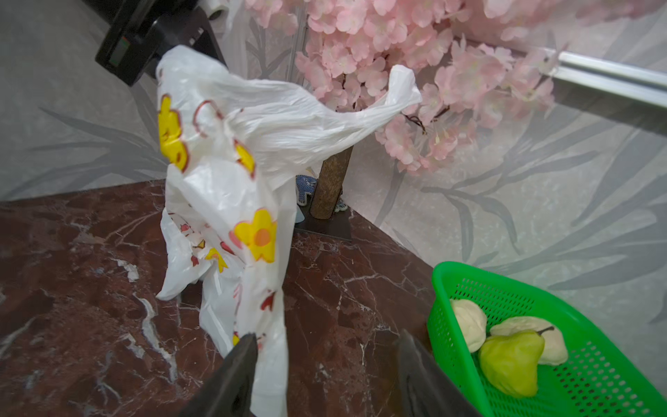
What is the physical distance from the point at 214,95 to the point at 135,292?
29.1cm

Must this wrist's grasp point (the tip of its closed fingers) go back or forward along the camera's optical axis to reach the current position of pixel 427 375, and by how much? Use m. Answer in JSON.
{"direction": "back", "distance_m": 0.025}

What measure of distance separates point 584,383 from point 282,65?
0.826 meters

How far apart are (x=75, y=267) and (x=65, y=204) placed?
0.147 m

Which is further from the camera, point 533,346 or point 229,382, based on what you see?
point 533,346

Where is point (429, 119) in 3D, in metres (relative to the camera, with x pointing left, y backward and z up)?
(-0.122, -0.276, 0.100)

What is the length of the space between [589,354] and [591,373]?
0.022 meters

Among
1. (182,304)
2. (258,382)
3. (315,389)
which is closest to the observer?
(258,382)

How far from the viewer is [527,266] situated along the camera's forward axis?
0.445 meters

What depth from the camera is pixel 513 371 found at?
0.312 metres

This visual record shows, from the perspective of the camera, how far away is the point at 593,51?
1.095 ft

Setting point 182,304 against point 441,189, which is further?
point 441,189

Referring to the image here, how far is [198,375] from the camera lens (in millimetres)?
255

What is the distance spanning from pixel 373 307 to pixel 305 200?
28.5 cm

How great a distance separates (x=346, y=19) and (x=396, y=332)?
420 millimetres

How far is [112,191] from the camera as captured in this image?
43.6cm

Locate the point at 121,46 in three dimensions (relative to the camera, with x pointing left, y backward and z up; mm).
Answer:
(158, -181, 118)

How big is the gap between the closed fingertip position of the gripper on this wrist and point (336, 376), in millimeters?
248

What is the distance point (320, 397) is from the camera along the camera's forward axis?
0.273 metres

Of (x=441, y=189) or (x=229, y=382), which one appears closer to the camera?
(x=229, y=382)

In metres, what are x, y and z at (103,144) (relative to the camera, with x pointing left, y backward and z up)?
(0.443, -0.465, 0.121)

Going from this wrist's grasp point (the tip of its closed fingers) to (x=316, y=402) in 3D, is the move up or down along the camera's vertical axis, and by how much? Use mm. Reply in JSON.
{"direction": "down", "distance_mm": 155}

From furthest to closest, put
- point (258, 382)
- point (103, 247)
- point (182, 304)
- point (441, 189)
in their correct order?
point (441, 189) → point (103, 247) → point (182, 304) → point (258, 382)

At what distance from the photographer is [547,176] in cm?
40.2

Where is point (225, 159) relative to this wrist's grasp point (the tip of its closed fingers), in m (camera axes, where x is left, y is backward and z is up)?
(0.063, -0.050, 0.080)

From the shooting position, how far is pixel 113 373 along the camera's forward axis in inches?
9.35

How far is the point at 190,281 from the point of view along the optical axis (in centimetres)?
28.3
